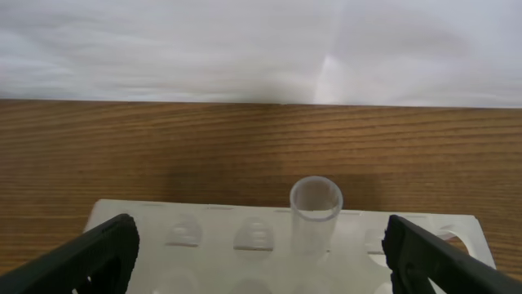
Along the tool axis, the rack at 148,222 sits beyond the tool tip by 0.6 inches.
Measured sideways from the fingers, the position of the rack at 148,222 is 2.1 inches left.
